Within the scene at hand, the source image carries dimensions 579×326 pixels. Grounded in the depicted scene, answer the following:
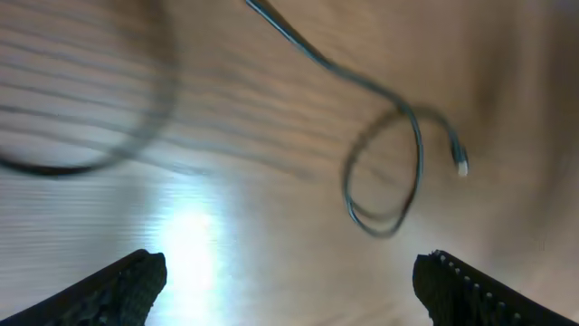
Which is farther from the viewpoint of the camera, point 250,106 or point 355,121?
point 355,121

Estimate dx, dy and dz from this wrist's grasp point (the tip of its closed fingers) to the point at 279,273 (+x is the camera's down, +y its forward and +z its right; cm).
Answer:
(7.1, 18.5, -1.1)

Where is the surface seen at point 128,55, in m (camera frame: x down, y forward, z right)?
(-0.059, 0.160, -0.089)

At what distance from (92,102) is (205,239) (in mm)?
124

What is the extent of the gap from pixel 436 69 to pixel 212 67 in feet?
0.612

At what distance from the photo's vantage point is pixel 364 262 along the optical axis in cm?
32.7

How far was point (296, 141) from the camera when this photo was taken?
0.740 ft

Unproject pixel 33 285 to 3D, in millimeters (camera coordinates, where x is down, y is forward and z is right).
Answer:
(81, 193, -172)

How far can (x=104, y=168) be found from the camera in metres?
0.180

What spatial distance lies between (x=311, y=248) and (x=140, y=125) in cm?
18.6

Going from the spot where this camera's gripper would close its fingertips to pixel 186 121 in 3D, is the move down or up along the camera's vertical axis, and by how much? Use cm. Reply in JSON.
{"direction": "up", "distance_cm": 6.0}

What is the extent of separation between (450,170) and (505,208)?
157 mm

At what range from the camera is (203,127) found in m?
0.193

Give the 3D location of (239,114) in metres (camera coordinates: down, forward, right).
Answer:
(-0.033, 0.199, -0.035)

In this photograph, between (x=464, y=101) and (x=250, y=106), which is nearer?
(x=250, y=106)

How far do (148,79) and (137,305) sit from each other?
12.7 centimetres

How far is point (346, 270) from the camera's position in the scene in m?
0.320

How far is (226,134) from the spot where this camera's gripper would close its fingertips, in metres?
0.127

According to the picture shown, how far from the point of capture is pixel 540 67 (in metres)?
0.301

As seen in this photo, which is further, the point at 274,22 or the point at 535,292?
the point at 535,292

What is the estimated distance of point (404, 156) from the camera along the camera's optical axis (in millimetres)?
279

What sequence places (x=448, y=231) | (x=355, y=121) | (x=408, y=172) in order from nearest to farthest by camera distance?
(x=355, y=121), (x=408, y=172), (x=448, y=231)

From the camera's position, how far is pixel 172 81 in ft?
0.572

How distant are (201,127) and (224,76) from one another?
0.119 feet

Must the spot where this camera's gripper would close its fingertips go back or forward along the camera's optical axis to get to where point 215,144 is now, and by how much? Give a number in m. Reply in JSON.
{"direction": "forward", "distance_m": 0.106}

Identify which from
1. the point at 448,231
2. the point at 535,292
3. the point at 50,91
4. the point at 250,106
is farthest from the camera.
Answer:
the point at 535,292

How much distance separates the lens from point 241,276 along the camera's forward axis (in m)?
0.264
